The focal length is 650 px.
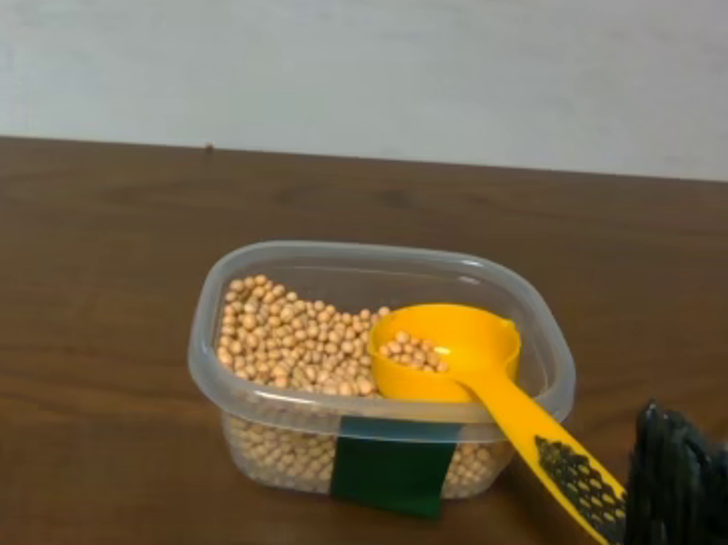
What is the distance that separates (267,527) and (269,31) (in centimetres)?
41.9

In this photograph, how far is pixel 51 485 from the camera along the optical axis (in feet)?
0.899

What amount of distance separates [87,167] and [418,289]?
0.345 meters

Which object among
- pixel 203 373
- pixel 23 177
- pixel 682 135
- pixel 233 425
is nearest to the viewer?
pixel 203 373

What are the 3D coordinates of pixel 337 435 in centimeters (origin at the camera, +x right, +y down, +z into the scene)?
(-1.0, 6.1, 24.4)

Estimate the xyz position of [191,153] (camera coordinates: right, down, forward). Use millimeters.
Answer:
(-159, -110, 581)

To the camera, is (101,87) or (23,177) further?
(101,87)

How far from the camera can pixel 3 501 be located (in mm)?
264

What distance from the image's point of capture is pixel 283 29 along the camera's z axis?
54.8cm

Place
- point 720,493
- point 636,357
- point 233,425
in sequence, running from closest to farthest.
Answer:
point 720,493 → point 233,425 → point 636,357

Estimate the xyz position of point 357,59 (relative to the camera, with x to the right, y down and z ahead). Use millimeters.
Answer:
(-6, -188, 570)

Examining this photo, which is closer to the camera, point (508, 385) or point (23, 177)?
point (508, 385)

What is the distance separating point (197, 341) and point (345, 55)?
0.384 m

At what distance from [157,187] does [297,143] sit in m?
0.146

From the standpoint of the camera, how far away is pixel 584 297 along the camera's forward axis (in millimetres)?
463

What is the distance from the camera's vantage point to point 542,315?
0.991 ft

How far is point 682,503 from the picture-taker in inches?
3.26

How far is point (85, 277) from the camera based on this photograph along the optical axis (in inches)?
15.92

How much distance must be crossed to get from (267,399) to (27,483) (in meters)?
0.127

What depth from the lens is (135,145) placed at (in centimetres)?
58.6

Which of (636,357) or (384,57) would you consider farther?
(384,57)

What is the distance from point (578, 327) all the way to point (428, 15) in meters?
0.296

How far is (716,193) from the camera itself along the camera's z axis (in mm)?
649
